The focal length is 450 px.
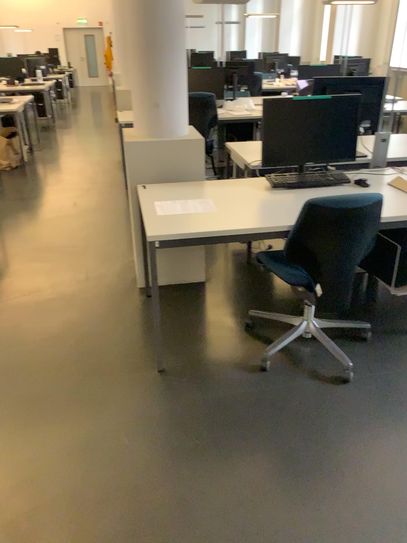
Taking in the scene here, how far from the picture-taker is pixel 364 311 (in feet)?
8.59

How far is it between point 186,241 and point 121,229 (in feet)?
6.97

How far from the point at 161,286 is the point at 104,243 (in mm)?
970

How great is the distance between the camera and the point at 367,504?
1584 millimetres

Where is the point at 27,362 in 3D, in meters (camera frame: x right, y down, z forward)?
(-0.90, 0.50, 2.31)

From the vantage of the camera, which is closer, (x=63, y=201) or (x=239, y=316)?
(x=239, y=316)

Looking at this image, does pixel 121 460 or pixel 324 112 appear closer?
pixel 121 460

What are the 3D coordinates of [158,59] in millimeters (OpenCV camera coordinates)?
(-243, -1149, 2520)

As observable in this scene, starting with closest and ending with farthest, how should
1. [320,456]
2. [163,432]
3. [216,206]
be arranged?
1. [320,456]
2. [163,432]
3. [216,206]

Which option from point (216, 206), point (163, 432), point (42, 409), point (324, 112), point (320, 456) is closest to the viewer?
point (320, 456)

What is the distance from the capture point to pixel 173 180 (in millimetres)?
2709

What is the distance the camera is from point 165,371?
2246mm

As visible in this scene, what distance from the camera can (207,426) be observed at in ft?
6.27

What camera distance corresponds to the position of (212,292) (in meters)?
2.93

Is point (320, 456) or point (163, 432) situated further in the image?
point (163, 432)

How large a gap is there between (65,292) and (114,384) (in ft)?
3.35

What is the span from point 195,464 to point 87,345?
0.98m

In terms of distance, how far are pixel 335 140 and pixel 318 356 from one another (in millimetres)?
1202

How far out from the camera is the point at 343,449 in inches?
70.6

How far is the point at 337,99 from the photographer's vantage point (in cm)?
255

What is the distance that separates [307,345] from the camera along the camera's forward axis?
241cm

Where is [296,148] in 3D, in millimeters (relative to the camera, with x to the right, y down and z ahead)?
(523, -650, 2510)

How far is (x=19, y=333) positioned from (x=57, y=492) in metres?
1.14
